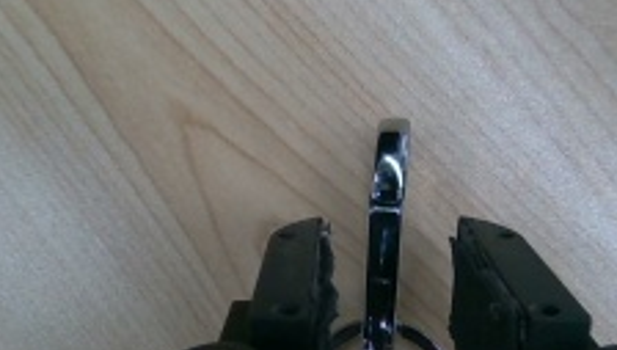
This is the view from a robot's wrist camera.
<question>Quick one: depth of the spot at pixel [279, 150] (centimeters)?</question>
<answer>12.7</answer>
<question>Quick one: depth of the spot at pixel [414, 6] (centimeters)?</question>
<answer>12.7</answer>
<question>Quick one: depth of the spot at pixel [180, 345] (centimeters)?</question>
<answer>12.6</answer>
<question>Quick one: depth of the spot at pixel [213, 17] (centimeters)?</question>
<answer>13.1</answer>
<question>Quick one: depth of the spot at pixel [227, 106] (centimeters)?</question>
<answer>12.9</answer>
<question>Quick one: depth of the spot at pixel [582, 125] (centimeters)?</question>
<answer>12.1</answer>
